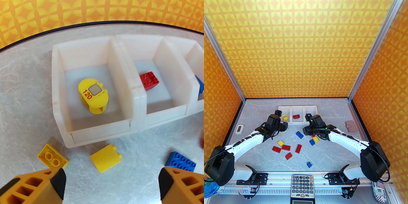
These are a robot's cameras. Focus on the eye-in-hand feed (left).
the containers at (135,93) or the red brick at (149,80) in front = The containers.
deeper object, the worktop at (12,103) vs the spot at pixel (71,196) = The worktop at (12,103).
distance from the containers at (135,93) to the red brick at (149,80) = 97 millimetres.
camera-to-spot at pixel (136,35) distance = 243 millimetres.
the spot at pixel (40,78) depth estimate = 286 millimetres.
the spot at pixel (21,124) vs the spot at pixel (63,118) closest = The spot at pixel (63,118).
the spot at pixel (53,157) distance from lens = 197 millimetres.
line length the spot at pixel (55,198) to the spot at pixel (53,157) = 142 millimetres.
